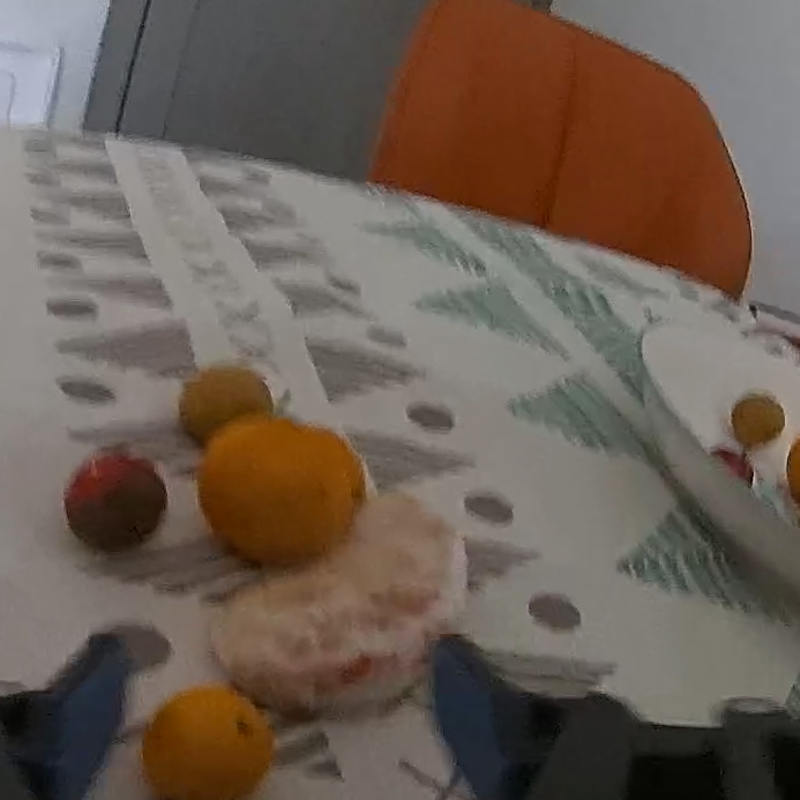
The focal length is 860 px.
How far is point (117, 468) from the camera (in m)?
0.20
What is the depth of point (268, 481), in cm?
20.4
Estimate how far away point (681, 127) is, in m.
0.83
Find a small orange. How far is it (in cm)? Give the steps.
Location: (209, 761)
Opposite edges: (141, 738), (273, 757)
Apparent size = sqrt((273 - 141)**2 + (757 - 738)**2) = 133 px
Real size ~ 2.5 cm
Distance from the camera = focal length * real size / apparent size = 860 * 2.5 / 133 = 16.2 cm
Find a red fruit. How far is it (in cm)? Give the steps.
Location: (117, 501)
Opposite edges: (77, 539), (152, 464)
Apparent size = sqrt((152 - 77)**2 + (539 - 464)**2) = 106 px
Real size ~ 2.6 cm
Distance from the camera = focal length * real size / apparent size = 860 * 2.6 / 106 = 21.1 cm
